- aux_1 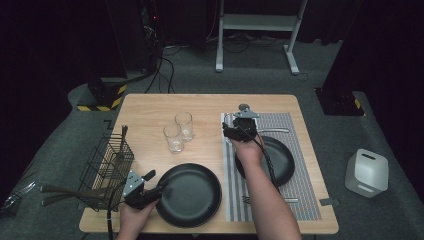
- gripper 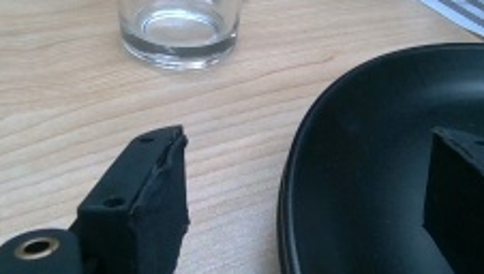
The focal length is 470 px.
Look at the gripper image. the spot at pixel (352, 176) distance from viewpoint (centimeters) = 14.8
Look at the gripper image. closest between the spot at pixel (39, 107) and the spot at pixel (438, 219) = spot at pixel (438, 219)
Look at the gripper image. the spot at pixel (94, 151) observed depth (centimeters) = 17.4
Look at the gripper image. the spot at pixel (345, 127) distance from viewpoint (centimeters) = 15.3
